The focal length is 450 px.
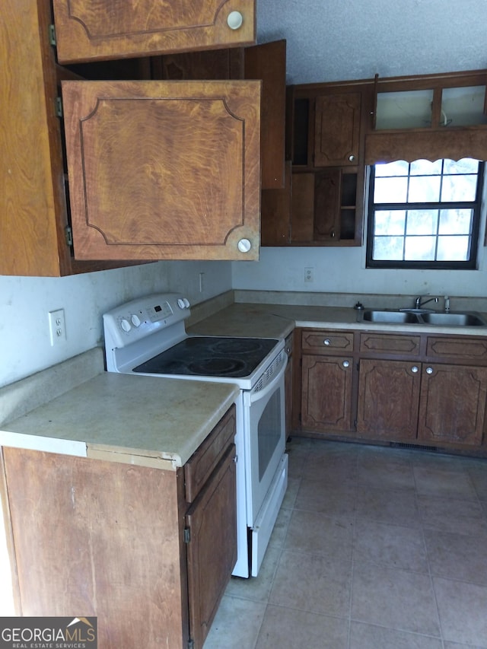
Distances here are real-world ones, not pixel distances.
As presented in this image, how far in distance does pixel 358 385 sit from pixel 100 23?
2419mm

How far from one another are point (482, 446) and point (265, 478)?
1585 mm

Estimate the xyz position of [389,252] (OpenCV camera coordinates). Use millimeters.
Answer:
(1091, -533, 3342)

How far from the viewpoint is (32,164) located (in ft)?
3.75

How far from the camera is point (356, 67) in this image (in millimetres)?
2574

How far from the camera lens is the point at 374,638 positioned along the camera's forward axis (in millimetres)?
1625

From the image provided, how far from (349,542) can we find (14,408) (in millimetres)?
1617

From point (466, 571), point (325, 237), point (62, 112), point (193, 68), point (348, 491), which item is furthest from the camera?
point (325, 237)

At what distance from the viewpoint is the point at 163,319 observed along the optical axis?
2117mm

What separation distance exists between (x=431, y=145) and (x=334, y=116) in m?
0.63

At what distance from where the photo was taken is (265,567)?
1.97 m

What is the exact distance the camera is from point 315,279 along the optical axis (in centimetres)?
345

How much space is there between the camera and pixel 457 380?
275 cm

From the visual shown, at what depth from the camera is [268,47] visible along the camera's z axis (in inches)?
88.0

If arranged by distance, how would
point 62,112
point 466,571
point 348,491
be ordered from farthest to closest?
point 348,491 → point 466,571 → point 62,112

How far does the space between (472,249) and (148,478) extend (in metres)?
2.88

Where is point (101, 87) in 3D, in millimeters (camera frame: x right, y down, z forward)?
(-358, -598, 1131)

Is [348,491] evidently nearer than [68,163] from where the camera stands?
No

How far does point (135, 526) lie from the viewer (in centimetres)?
123

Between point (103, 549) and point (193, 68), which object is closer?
point (103, 549)

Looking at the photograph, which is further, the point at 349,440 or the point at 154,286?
the point at 349,440

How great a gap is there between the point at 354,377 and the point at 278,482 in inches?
37.9

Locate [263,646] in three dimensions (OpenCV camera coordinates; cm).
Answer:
(7, 114, 159)
